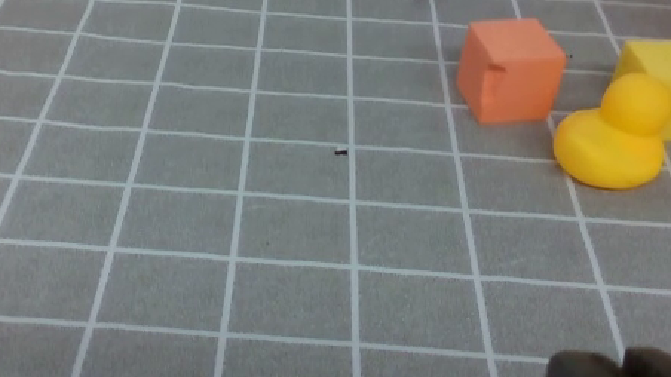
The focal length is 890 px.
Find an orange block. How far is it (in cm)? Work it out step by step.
Position in the image: (511, 60)
Edge pixels: (459, 71), (561, 71)
Span in the image = 561 − 459 = 102 px
Actual span ≈ 5.0 cm
Distance = focal length × actual span / span in the image = 890 × 5.0 / 102 = 43.6 cm
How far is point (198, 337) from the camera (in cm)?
33.5
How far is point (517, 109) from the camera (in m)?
0.44
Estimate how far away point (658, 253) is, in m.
0.38
